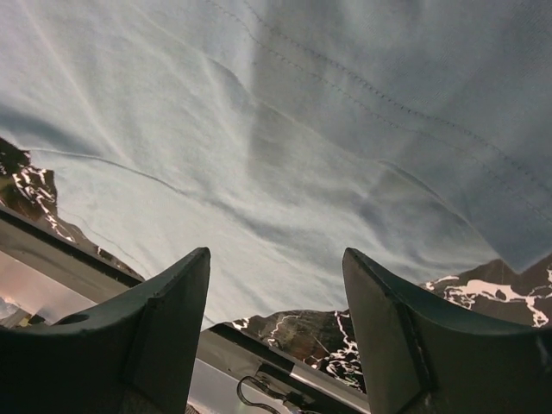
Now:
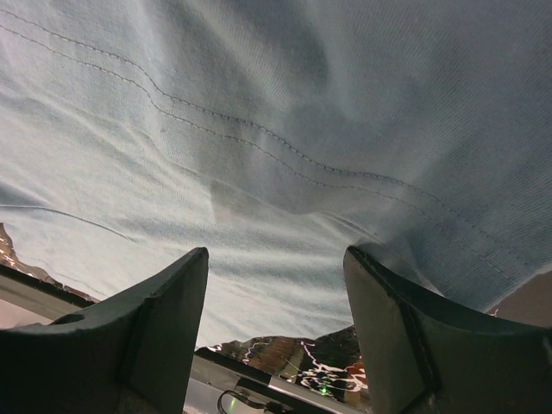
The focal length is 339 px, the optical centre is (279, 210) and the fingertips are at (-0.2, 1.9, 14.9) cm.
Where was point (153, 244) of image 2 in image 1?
[203, 196]
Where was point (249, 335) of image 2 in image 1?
[273, 309]
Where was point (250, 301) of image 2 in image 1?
[284, 268]
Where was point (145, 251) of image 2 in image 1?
[190, 207]
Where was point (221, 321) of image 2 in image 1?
[247, 291]
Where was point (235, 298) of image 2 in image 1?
[269, 264]
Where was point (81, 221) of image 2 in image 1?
[135, 173]
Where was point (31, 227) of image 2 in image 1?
[81, 179]
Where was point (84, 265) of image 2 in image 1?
[122, 223]
